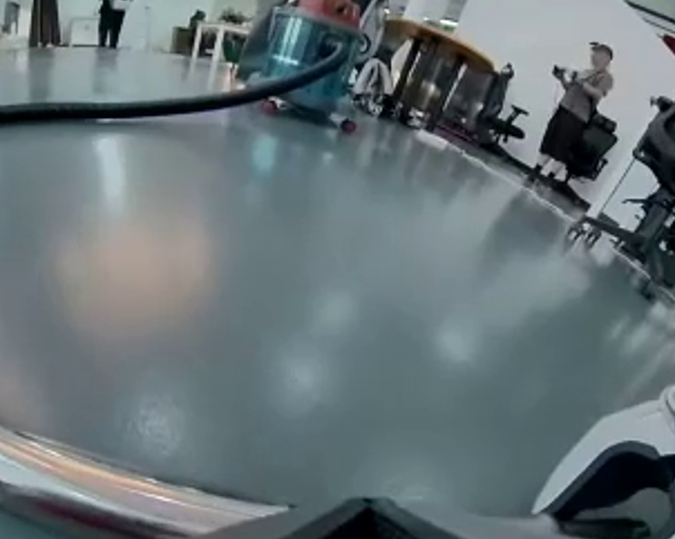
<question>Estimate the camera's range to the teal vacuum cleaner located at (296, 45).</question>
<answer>About 3.2 feet.</answer>
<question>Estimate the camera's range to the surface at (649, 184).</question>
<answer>About 10.6 feet.</answer>
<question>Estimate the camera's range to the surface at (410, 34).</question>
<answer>About 8.3 feet.</answer>
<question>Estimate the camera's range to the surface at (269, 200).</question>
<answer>About 1.5 feet.</answer>
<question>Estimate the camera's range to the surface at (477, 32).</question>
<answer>About 14.9 feet.</answer>
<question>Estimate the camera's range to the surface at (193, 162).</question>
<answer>About 1.7 feet.</answer>
